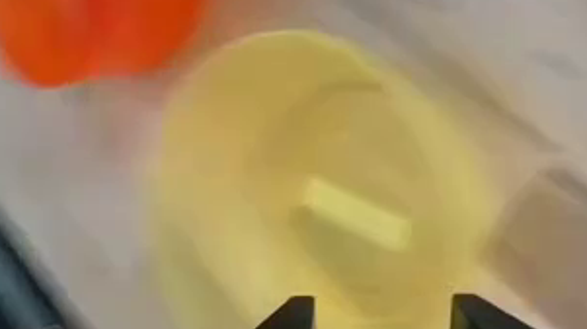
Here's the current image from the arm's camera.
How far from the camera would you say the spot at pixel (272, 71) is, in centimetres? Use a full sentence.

The spot at pixel (272, 71) has a depth from the camera of 24.2 centimetres.

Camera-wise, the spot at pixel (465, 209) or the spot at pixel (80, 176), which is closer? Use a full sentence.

In the comparison between the spot at pixel (465, 209) and the spot at pixel (80, 176), the closer to the camera is the spot at pixel (465, 209).

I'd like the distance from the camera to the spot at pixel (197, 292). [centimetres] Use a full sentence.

The z-distance from the camera to the spot at pixel (197, 292) is 27.7 centimetres.

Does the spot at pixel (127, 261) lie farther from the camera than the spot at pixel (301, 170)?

yep

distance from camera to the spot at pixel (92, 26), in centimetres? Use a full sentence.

The spot at pixel (92, 26) appears at a camera distance of 30.6 centimetres.

